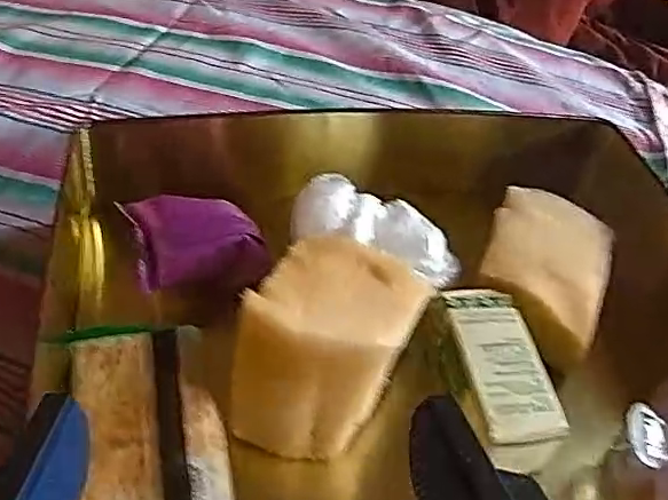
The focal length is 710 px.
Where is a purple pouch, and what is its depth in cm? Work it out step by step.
Location: (189, 239)
Edge pixels: (137, 244), (265, 242)
Size in the image = √((265 − 137)² + (244 − 242)²) = 128 px
Actual size ≈ 5.4 cm
Depth = focal length × actual size ÷ size in the image = 710 × 5.4 ÷ 128 = 30.0 cm
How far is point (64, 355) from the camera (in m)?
0.255
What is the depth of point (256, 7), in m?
0.522
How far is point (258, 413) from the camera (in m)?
0.240
